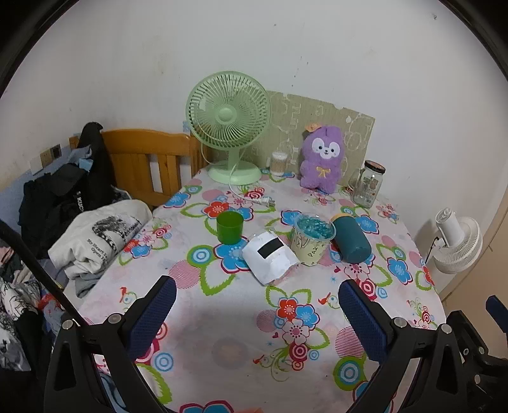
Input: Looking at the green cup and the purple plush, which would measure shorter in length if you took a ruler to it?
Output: The green cup.
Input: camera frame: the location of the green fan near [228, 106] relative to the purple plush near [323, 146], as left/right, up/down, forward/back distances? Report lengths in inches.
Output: Left: 10.9 inches, then up: 1.6 inches, then back: 5.8 inches.
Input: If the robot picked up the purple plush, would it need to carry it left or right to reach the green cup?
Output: Left.
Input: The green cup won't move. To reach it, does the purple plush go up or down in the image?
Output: Down.
